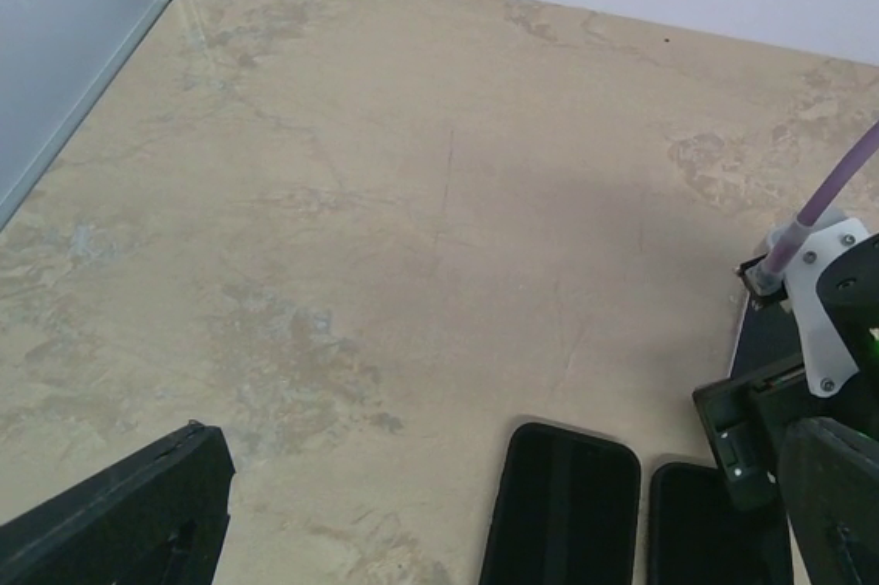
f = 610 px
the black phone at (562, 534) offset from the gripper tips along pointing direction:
146 millimeters
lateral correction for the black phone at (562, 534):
right
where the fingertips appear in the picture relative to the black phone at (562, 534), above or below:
above
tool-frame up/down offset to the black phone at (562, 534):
down 201 millimeters
